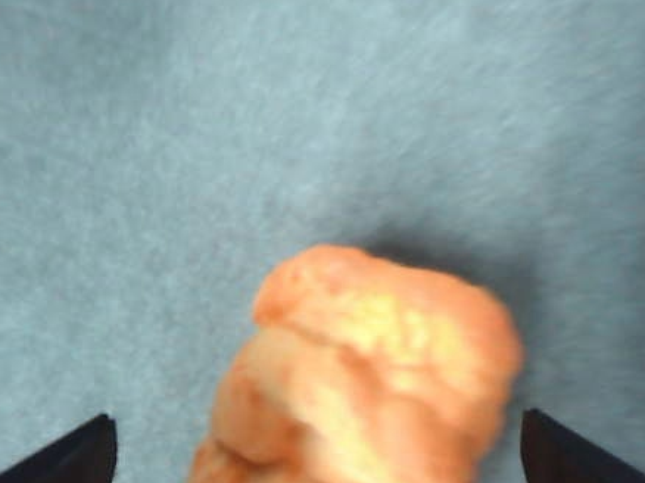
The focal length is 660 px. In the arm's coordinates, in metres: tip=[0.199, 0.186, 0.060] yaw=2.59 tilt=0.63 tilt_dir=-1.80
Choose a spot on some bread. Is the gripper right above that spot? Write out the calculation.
Bread: at (351, 439)
Going straight down, the gripper lands at: (323, 434)
Offset right in the picture ≈ 0.006 m
Offset up in the picture ≈ -0.001 m
Picture right, in the arm's axes = (cos(yaw), sin(yaw)) = (cos(2.59), sin(2.59)) = (-0.852, 0.524)
Picture up, in the arm's axes = (-sin(yaw), cos(yaw)) = (-0.524, -0.852)
Move = offset right × picture right + offset up × picture up = 0.006 × (-0.852, 0.524) + (-0.001) × (-0.524, -0.852) = (-0.005, 0.004) m
New position = tip + move = (0.199, 0.186) + (-0.005, 0.004) = (0.194, 0.190) m
Length of the move = √((-0.005)² + 0.004²) = 0.006 m
Lined up (within 0.02 m)? 0.006 < 0.02, so yes
